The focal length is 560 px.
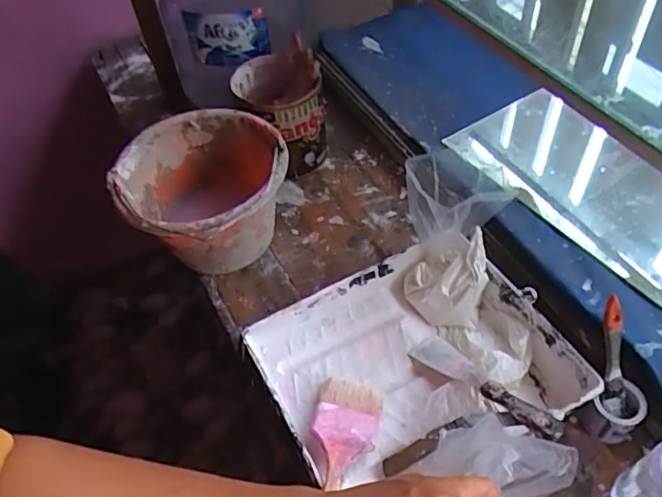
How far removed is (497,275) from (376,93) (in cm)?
49.6

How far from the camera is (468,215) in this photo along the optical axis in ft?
2.436

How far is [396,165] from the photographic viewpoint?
99.4 cm

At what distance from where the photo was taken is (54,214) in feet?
5.715

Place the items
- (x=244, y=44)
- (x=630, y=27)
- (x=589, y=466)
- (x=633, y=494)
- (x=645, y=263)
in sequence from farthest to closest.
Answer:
(x=630, y=27), (x=244, y=44), (x=645, y=263), (x=589, y=466), (x=633, y=494)

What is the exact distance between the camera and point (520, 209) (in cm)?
81.6

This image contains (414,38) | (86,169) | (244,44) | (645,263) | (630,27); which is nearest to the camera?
(645,263)

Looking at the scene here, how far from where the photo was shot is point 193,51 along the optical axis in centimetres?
102.2

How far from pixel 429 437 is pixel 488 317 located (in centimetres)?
21.1

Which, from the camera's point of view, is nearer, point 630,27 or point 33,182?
point 630,27

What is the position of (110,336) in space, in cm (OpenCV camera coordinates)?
(-68.0, 27.0, 173.3)

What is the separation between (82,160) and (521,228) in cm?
132.5

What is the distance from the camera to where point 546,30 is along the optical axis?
156.8cm

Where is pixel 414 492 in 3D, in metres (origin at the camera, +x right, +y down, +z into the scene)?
(0.057, 0.165, 0.375)

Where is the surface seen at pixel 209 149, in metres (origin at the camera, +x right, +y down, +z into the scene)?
(-0.196, -0.159, 0.903)

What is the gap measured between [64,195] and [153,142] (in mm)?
988

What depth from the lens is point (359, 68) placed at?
3.613ft

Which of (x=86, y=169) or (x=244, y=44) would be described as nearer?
(x=244, y=44)

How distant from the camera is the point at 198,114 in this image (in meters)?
0.879

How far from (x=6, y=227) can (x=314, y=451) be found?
152.9 cm

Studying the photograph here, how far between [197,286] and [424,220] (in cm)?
117.4

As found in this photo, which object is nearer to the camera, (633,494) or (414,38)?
(633,494)

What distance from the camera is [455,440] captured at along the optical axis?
0.582 m
